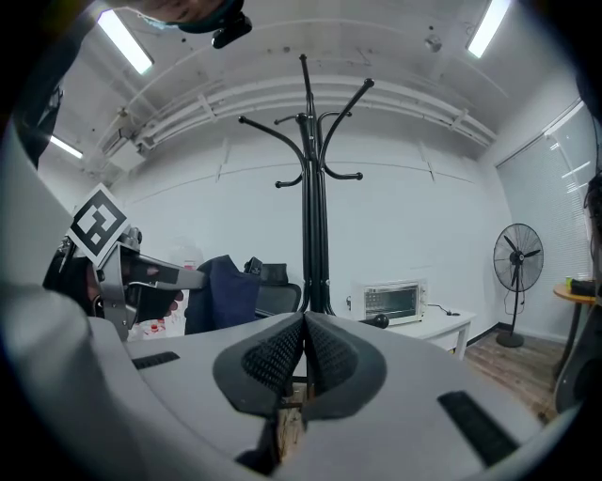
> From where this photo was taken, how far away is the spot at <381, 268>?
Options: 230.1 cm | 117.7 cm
117.7 cm
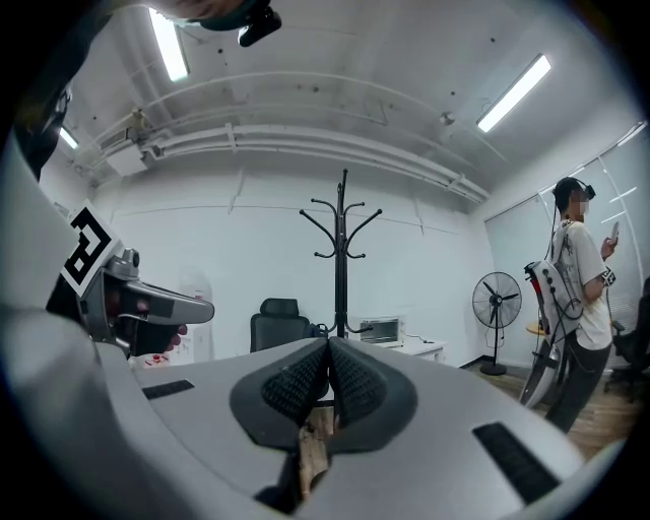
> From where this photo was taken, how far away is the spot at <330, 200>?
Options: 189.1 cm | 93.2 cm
189.1 cm
